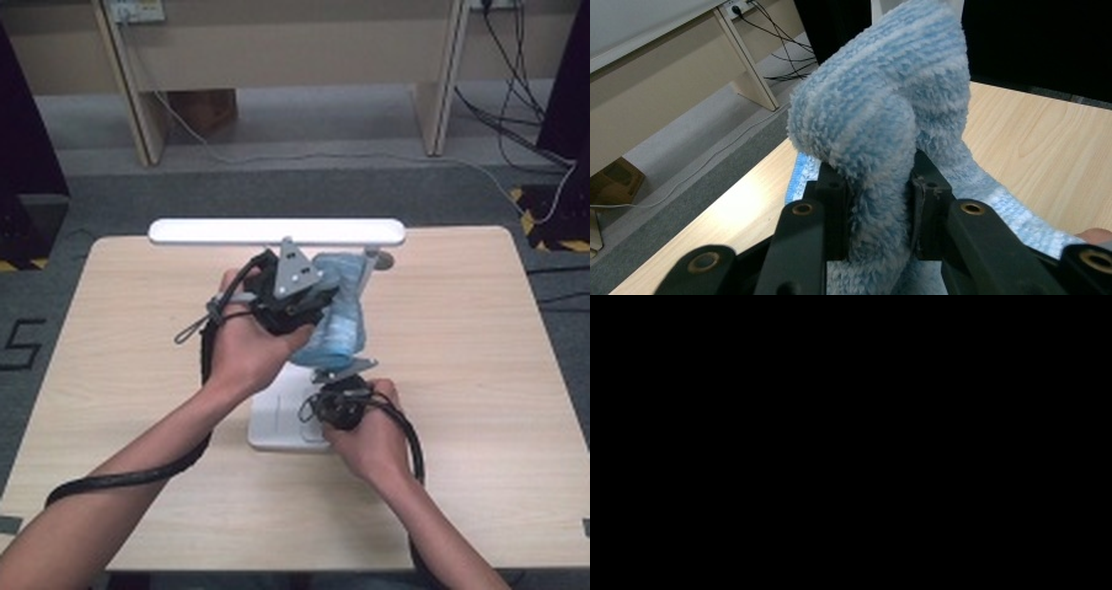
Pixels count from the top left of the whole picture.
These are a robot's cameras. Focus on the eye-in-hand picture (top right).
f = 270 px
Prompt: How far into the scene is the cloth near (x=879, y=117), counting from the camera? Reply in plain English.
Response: The depth is 0.08 m.

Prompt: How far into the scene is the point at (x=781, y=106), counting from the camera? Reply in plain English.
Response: The depth is 1.77 m.

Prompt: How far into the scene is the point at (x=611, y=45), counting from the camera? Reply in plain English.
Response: The depth is 1.07 m.

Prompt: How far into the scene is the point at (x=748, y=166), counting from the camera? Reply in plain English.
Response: The depth is 1.45 m.

